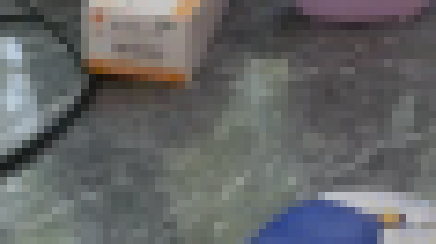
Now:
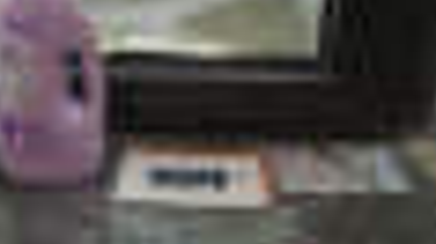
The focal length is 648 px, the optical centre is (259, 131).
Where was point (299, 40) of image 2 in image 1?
out of view
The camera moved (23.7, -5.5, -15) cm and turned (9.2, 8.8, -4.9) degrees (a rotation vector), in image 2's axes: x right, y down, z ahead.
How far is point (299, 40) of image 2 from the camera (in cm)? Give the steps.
Match in image 1: out of view, so can't triangulate
Depth ≈ 79.2 cm
